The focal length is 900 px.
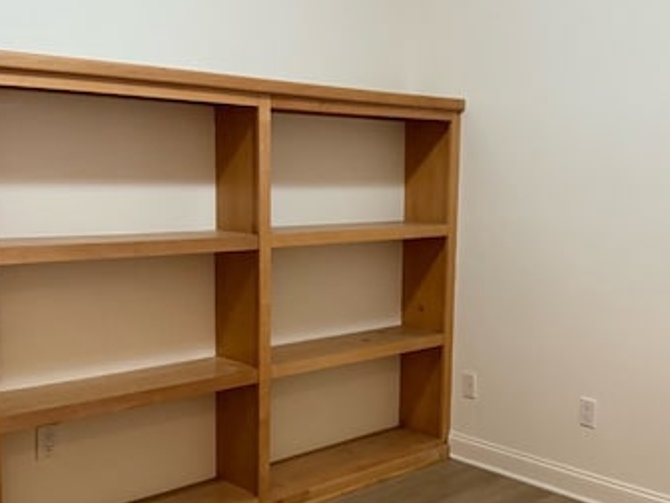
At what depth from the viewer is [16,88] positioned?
263cm

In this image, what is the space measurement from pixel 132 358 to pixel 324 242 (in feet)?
2.48

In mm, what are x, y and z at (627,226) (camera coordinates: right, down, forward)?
(1038, -88, 3161)

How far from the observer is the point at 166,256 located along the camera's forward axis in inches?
122

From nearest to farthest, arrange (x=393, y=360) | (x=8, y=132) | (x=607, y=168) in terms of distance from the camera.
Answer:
1. (x=8, y=132)
2. (x=607, y=168)
3. (x=393, y=360)

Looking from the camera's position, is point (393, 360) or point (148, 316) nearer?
point (148, 316)

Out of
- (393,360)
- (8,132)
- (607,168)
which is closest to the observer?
(8,132)

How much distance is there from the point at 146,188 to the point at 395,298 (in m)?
1.30

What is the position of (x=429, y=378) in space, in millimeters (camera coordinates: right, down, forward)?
(406, 541, 3806)

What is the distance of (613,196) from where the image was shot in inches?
126

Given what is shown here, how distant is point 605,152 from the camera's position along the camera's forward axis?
322 centimetres

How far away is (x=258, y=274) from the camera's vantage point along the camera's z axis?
3.02 meters

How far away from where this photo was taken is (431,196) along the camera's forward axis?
3.73 meters

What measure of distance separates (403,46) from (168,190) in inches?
52.0

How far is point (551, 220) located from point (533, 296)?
305mm

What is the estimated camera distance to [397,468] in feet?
11.7

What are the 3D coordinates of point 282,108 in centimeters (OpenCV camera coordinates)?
(-17, -47, 304)

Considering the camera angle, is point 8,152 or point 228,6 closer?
point 8,152

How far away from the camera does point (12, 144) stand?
2729 mm

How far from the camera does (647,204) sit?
3102 millimetres

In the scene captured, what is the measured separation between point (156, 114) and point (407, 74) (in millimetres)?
1263

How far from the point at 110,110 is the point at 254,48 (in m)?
0.64
